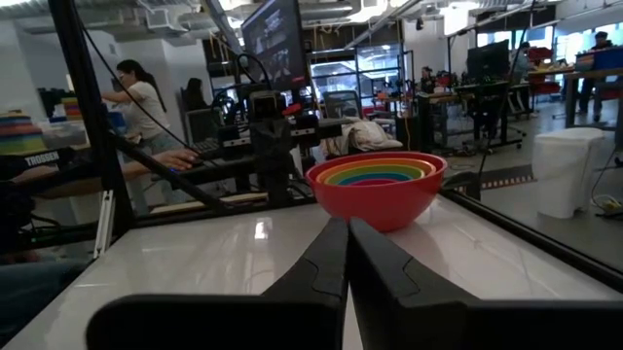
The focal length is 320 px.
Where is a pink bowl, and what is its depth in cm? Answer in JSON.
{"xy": [387, 204], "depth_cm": 49.9}
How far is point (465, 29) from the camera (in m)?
4.912
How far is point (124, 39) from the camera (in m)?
4.415
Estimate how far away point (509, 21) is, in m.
4.805
